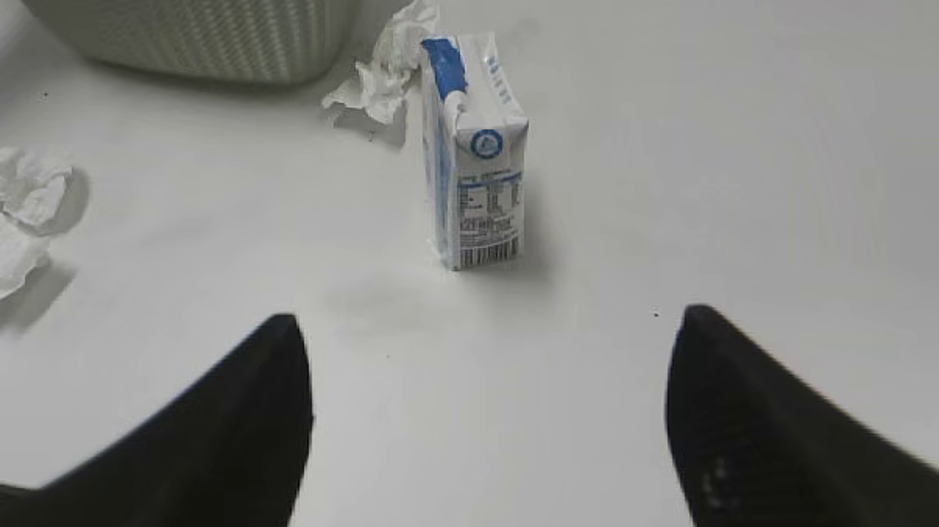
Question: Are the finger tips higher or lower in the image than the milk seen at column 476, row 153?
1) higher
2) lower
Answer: 2

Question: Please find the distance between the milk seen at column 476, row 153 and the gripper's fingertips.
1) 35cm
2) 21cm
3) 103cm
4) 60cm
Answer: 2

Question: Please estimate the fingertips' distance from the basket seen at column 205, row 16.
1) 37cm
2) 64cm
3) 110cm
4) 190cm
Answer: 1

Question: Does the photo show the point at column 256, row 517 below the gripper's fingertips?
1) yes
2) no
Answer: 1

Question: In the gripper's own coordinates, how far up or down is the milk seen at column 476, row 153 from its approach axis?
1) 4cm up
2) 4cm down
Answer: 2

